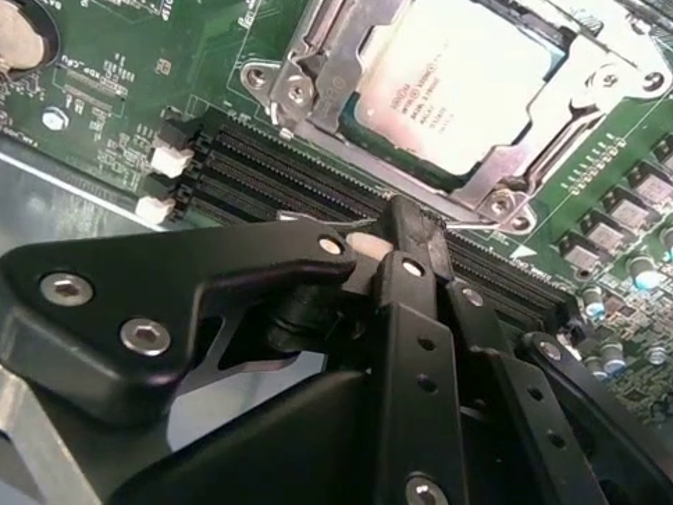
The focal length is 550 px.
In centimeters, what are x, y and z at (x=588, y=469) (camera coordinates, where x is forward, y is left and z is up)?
(8.1, -3.8, -3.3)

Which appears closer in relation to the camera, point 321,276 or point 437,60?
point 321,276

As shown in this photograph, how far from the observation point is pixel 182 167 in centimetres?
16.9

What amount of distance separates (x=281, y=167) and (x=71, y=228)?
7.9cm

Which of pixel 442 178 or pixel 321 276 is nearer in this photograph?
pixel 321 276

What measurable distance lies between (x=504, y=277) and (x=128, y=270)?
14.0cm

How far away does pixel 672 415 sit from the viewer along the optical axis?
223mm

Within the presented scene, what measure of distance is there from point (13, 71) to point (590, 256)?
0.188 meters

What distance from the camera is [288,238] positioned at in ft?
0.363

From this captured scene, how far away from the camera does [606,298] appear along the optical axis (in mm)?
192

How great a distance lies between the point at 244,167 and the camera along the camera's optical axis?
0.179 metres

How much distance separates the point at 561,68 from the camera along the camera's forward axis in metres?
0.140

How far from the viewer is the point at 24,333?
0.069 metres

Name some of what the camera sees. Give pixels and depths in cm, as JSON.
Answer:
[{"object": "cpu", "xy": [462, 74], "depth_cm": 14.4}]

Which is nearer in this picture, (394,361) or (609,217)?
(394,361)

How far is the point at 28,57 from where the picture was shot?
16.4 cm

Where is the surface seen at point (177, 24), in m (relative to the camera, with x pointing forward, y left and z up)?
(0.157, 0.044, 0.064)

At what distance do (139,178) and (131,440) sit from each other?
13.8 centimetres
